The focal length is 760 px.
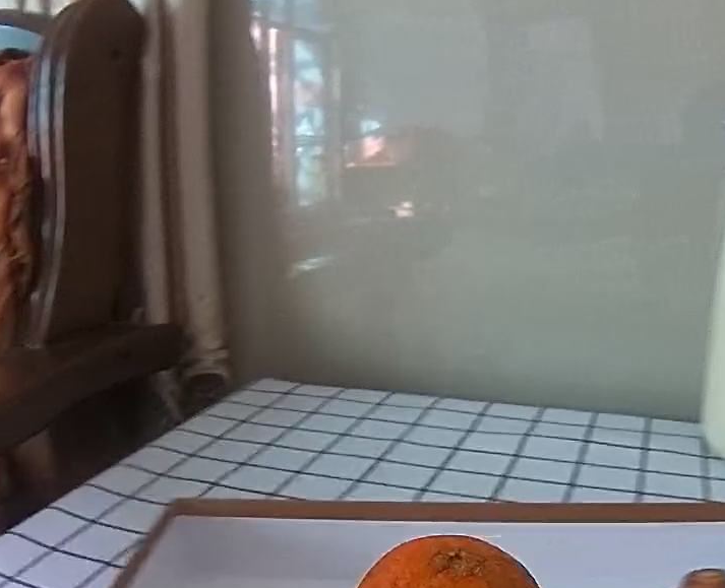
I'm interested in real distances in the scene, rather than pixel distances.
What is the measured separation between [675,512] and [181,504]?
0.865 feet

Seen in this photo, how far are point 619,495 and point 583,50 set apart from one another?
1.305ft

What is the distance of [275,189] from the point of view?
0.79 m

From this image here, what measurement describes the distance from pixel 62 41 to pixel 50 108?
6.6 centimetres

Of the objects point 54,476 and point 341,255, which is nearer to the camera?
point 54,476

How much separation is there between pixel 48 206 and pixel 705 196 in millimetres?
592

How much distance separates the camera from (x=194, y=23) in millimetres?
748

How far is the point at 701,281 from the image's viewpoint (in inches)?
24.93

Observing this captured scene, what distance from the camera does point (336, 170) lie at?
0.76 m

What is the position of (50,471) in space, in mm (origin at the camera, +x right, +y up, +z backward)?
(-280, -145, -623)

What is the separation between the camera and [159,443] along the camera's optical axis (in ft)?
1.99

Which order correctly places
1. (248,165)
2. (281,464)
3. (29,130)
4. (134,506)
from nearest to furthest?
1. (134,506)
2. (281,464)
3. (29,130)
4. (248,165)

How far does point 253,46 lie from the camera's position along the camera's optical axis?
2.538 ft

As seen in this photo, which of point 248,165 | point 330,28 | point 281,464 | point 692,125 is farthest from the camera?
point 248,165

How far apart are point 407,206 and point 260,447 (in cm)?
27.7

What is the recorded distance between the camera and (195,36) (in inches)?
29.63

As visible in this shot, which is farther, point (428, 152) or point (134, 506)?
point (428, 152)

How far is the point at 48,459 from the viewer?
2.038 feet

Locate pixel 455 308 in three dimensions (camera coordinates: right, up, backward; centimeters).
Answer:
(8.8, -1.3, -73.0)

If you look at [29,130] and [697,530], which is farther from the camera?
[29,130]

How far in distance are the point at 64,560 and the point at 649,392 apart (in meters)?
0.52

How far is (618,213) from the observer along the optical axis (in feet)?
2.15

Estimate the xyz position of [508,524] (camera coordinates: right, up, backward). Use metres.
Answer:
(0.075, -0.118, -0.373)
